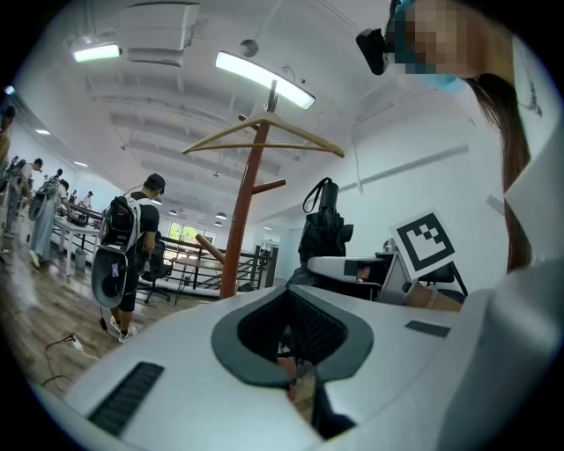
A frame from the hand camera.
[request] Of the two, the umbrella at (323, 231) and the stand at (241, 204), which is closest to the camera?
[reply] The umbrella
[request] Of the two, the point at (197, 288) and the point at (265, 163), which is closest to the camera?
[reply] The point at (197, 288)
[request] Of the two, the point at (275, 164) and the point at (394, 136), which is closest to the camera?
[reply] The point at (394, 136)
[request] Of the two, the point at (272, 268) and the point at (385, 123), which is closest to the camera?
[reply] The point at (385, 123)
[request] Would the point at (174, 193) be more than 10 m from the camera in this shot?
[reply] No
